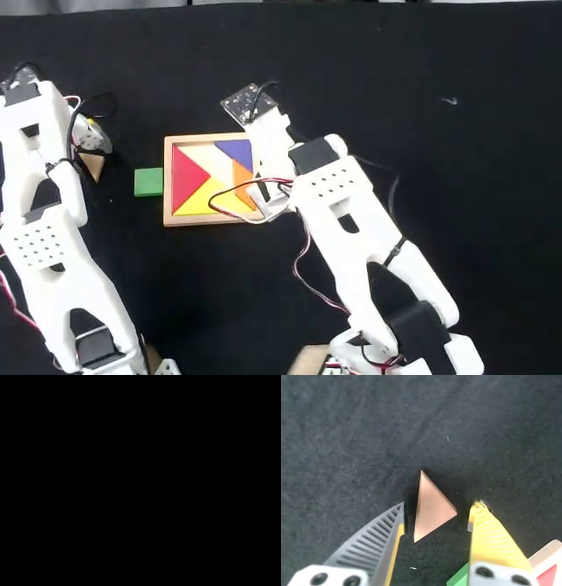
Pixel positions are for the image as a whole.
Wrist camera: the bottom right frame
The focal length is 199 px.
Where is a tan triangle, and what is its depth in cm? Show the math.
Location: (430, 507)
Edge pixels: (417, 506), (456, 510)
Size in pixels = sqrt((456 - 417)^2 + (510 - 506)^2) = 39 px
Actual size ≈ 2.5 cm
Distance = focal length * actual size / size in pixels = 199 * 2.5 / 39 = 12.8 cm
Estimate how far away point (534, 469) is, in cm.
11.9
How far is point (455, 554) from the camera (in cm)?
14.4
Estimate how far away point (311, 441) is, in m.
0.109
